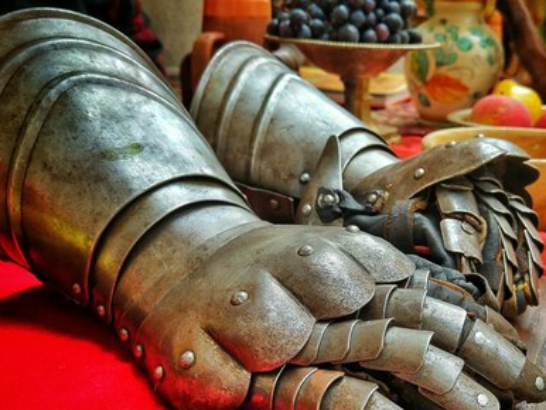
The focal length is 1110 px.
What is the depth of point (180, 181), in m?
0.772
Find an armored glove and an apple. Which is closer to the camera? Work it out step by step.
Armored glove: pixel (202, 252), depth: about 74.0 cm
Apple: pixel (501, 112), depth: about 123.6 cm
Comparison: 74.0 < 123.6
Closer: armored glove
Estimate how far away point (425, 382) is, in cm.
68.8
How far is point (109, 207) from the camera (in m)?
0.750
